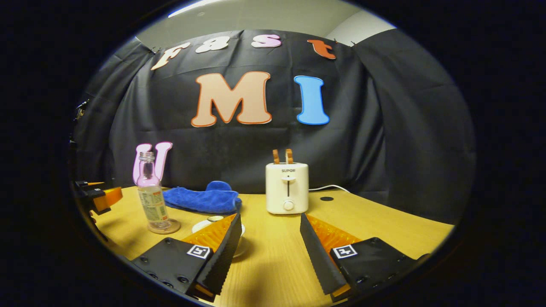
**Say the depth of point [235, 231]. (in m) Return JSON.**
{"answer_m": 0.111}

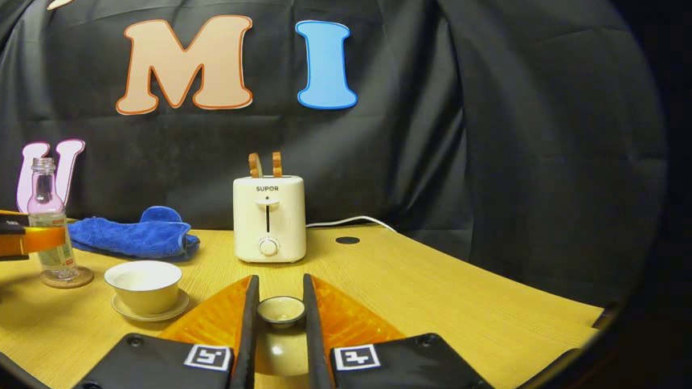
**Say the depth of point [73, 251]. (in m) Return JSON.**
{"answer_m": 0.282}

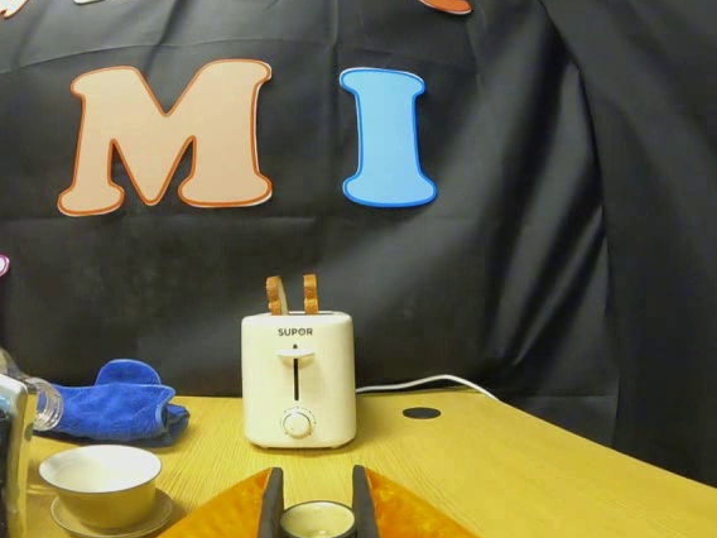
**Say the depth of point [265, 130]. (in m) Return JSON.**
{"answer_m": 0.662}

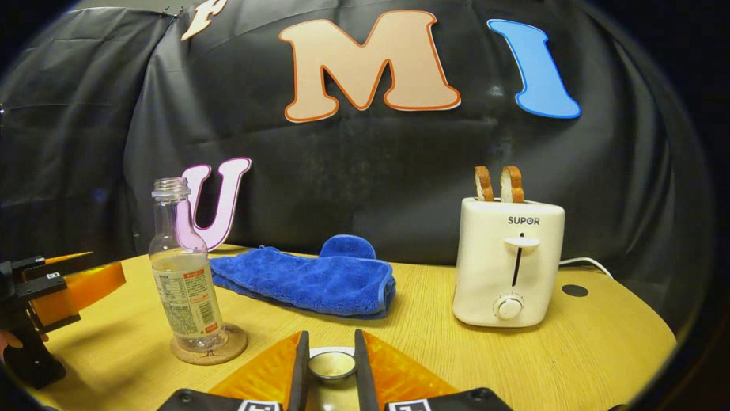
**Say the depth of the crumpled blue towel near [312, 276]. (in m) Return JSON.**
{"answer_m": 0.368}

